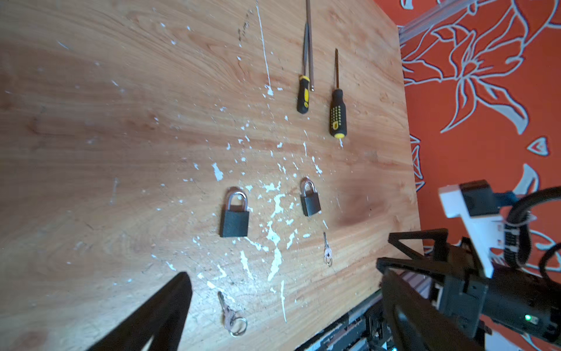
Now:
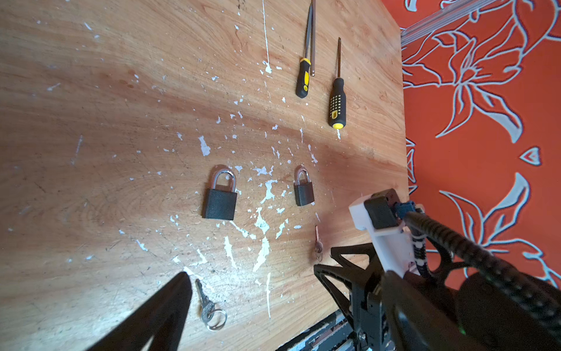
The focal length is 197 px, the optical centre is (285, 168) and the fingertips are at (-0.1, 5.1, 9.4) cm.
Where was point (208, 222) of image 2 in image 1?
[225, 239]
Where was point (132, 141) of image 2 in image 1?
[157, 176]
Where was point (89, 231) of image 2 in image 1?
[128, 258]
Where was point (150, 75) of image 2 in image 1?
[168, 116]
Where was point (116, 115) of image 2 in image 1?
[142, 155]
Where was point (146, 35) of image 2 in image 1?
[161, 81]
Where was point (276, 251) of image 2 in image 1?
[287, 260]
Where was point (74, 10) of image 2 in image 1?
[103, 71]
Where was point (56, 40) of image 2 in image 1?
[91, 100]
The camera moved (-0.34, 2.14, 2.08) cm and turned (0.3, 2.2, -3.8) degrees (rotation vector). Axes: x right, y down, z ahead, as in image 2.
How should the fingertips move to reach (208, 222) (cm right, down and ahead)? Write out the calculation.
Match in image 1: (225, 239)
Lens distortion: small, but non-square pixels can throw off triangulation
Depth by eye ≈ 20.7 cm
Right of the camera ≈ -8.1 cm
Down from the camera ≈ 5.2 cm
From the fingertips = (right, down, depth) − fingertips = (-8.1, 5.2, 20.7) − (-0.1, 5.1, 9.4) = (-8.0, 0.1, 11.3) cm
Between the fingers? no
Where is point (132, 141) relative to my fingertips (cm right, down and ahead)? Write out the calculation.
Match in image 1: (157, 176)
Lens distortion: small, but non-square pixels can throw off triangulation
Depth by eye ≈ 17.0 cm
Right of the camera = (x − centre x) × depth ÷ focal length = (132 − 285) × 17.0 ÷ 197 = -13.2 cm
Down from the camera = (y − centre y) × depth ÷ focal length = (141 − 168) × 17.0 ÷ 197 = -2.3 cm
From the fingertips = (right, down, depth) − fingertips = (-13.2, -2.3, 17.0) − (-0.1, 5.1, 9.4) = (-13.1, -7.4, 7.6) cm
Between the fingers? no
